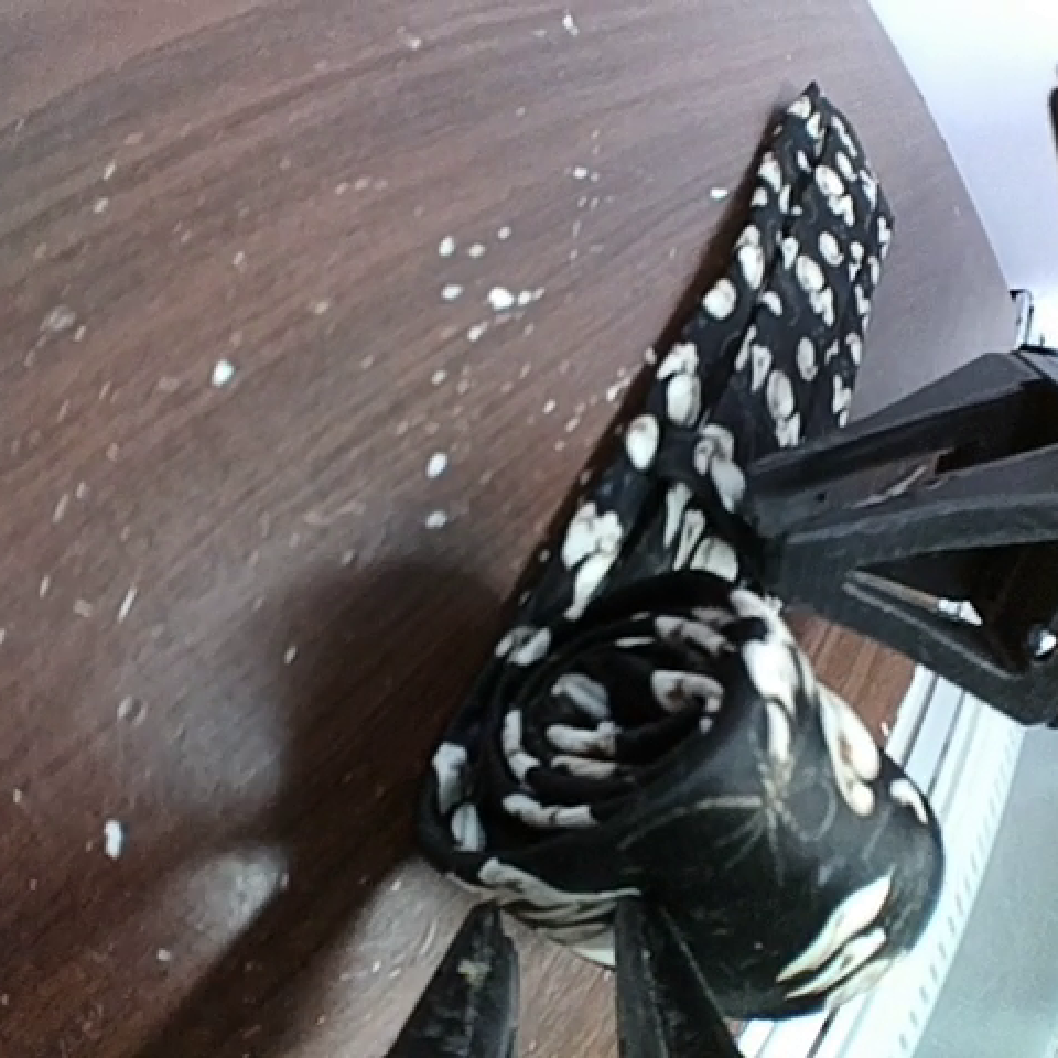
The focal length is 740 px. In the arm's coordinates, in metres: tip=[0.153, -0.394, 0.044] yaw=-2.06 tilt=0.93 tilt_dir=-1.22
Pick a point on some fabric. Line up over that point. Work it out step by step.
Fabric: pixel (651, 748)
Spot straight below the gripper: (567, 929)
Offset right in the picture ≈ 0.001 m
Offset up in the picture ≈ 0.026 m
Picture right, in the arm's axes = (cos(yaw), sin(yaw)) = (cos(-2.06), sin(-2.06)) = (-0.470, -0.883)
Picture up, in the arm's axes = (-sin(yaw), cos(yaw)) = (0.883, -0.470)
Move = offset right · picture right + offset up · picture up = 0.001 · (-0.470, -0.883) + 0.026 · (0.883, -0.470) = (0.022, -0.013) m
Goal = tip + move = (0.153, -0.394) + (0.022, -0.013) = (0.175, -0.407) m
Length of the move = √(0.022² + (-0.013)²) = 0.026 m
Lined up before moving (within 0.02 m)? 0.026 ≥ 0.02, so no
